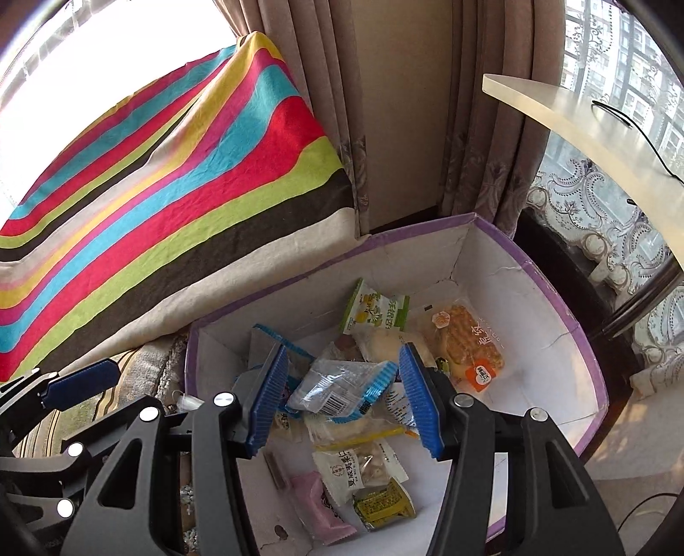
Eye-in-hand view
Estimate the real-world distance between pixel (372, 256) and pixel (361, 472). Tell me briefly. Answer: They're about 21.1 cm apart.
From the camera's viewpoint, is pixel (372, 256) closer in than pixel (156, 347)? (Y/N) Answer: N.
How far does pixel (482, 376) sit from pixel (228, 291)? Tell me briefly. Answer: 23.5 cm
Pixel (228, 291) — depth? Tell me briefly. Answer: Close to 18.9 cm.
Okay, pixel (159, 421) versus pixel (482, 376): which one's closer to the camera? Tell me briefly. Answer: Pixel (159, 421).
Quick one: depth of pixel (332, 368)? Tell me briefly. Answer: Its depth is about 19.8 cm.
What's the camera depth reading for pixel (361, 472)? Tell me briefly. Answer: It's about 20.4 cm away.
